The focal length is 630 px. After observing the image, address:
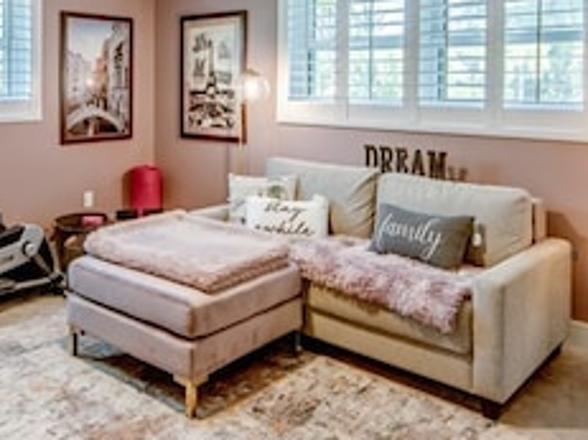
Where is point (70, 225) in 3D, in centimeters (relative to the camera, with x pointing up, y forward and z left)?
(-2, 463, 171)

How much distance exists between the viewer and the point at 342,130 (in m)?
4.55

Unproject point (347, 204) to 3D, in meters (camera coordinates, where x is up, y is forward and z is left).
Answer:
(0.13, 4.06, -0.30)

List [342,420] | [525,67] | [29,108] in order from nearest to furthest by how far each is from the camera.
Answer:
[342,420], [525,67], [29,108]

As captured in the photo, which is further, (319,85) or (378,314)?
(319,85)

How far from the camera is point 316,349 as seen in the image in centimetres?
373

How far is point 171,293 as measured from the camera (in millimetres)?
2968

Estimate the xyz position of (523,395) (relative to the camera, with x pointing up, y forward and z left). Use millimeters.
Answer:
(-775, 3372, -1039)

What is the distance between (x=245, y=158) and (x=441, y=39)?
183 cm

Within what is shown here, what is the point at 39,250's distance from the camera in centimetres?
418

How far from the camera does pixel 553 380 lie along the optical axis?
140 inches

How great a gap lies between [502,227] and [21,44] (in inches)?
138

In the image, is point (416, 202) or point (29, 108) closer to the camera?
point (416, 202)

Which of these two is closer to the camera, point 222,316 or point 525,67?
point 222,316

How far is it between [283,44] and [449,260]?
2.16m

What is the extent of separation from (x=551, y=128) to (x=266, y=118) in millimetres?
2039

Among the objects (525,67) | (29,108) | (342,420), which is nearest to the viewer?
(342,420)

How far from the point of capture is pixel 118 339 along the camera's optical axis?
317 centimetres

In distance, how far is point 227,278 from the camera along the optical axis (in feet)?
10.1

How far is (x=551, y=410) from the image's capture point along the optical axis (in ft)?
10.6

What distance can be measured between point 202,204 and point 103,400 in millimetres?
2620

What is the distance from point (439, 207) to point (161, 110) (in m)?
2.83

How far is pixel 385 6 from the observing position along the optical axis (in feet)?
13.7
